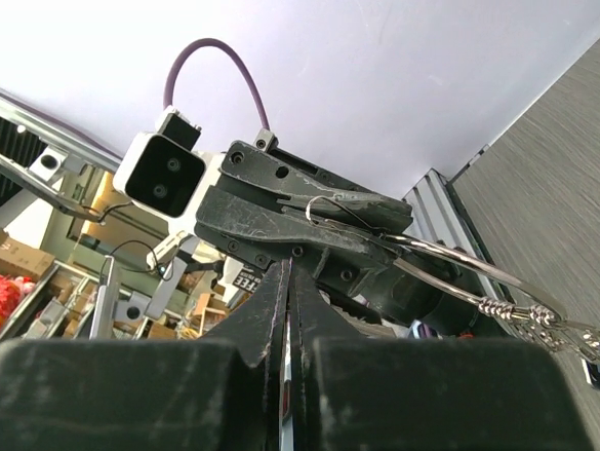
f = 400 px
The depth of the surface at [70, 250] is 4338 mm.
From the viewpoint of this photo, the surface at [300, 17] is 579 mm away.
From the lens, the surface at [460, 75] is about 614 mm away.
